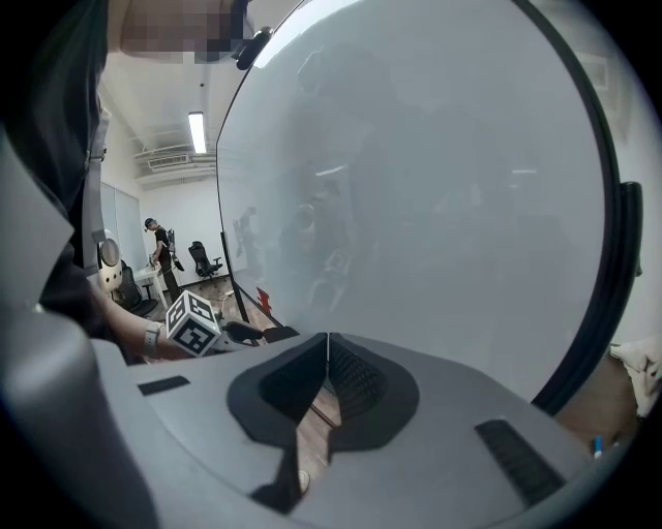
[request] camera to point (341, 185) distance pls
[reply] Maybe 18.4 centimeters.
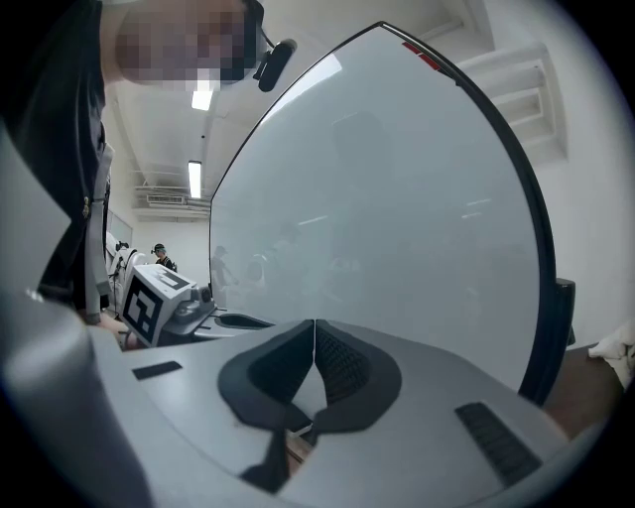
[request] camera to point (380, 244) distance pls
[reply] Maybe 17.1 centimeters.
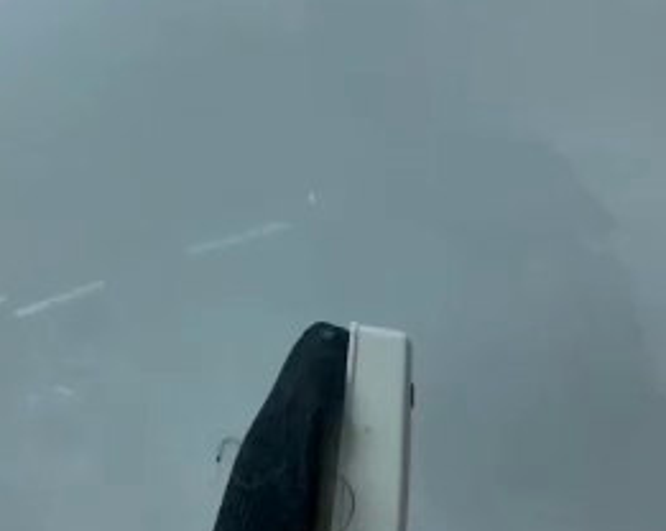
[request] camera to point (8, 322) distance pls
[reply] Maybe 25.0 centimeters.
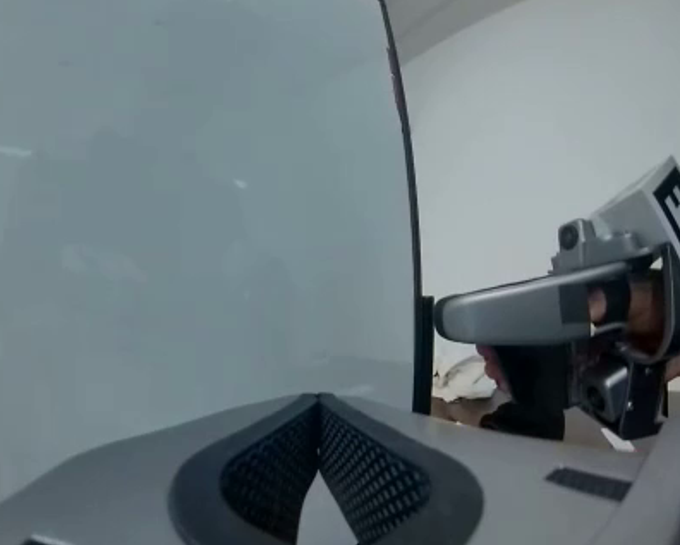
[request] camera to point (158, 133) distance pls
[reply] Maybe 11.4 centimeters.
